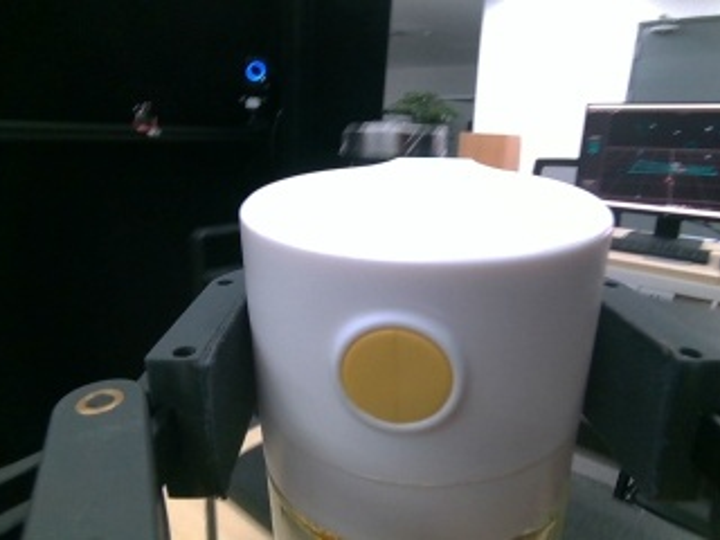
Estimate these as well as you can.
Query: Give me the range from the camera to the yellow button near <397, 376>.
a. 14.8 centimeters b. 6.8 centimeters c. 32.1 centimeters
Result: b.
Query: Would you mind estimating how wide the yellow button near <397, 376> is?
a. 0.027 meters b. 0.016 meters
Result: b.
